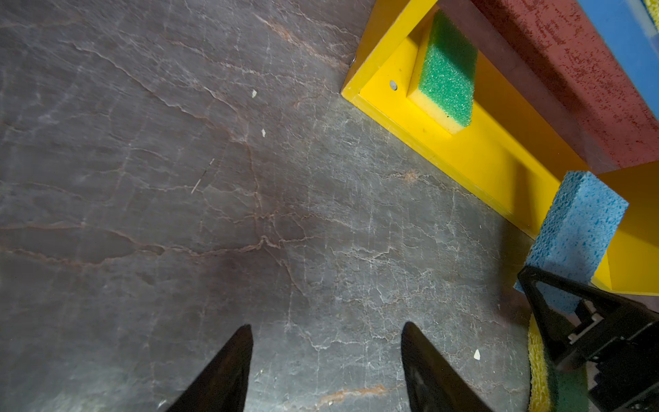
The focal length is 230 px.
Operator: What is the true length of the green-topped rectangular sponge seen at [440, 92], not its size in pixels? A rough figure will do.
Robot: Roughly 0.11 m.
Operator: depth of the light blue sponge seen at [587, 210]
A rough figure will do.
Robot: Approximately 0.22 m.
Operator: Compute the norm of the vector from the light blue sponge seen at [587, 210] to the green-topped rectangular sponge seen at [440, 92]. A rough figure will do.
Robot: About 0.17 m, straight-line.
